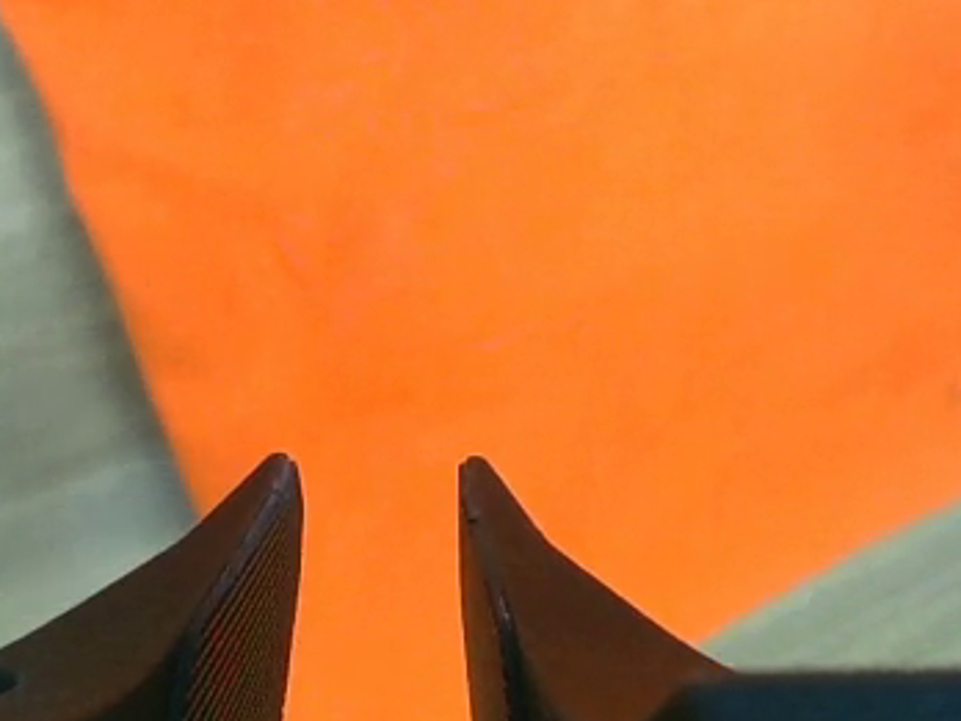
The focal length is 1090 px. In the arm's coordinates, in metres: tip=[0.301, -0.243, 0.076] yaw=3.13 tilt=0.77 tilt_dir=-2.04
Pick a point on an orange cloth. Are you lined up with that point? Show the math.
Orange cloth: at (556, 62)
Where the gripper would land if it went straight down: (272, 395)
Gap right in the image ≈ 0.061 m
Gap up in the image ≈ 0.060 m
Image right, in the arm's axes = (cos(yaw), sin(yaw)) = (cos(3.13), sin(3.13)) = (-1.000, 0.012)
Image up, in the arm's axes = (-sin(yaw), cos(yaw)) = (-0.012, -1.000)
Move = gap right × image right + gap up × image up = 0.061 × (-1.000, 0.012) + 0.060 × (-0.012, -1.000) = (-0.062, -0.059) m
Target = tip + move = (0.301, -0.243) + (-0.062, -0.059) = (0.239, -0.302) m
Length of the move = √((-0.062)² + (-0.059)²) = 0.086 m
Lined up (within 0.02 m)? 0.086 ≥ 0.02, so no
